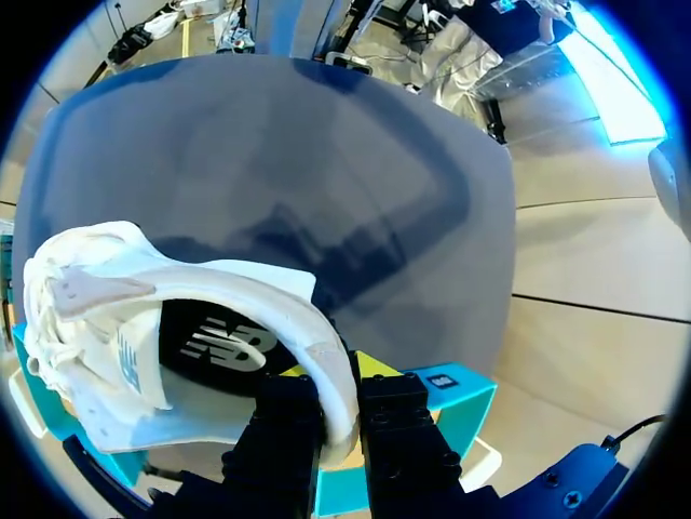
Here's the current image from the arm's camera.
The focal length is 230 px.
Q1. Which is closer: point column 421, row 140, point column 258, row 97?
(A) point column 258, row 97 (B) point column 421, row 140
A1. (A)

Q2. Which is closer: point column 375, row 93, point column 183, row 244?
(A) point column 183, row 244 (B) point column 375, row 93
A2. (A)

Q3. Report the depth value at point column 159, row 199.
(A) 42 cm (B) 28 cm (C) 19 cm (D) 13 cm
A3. (B)

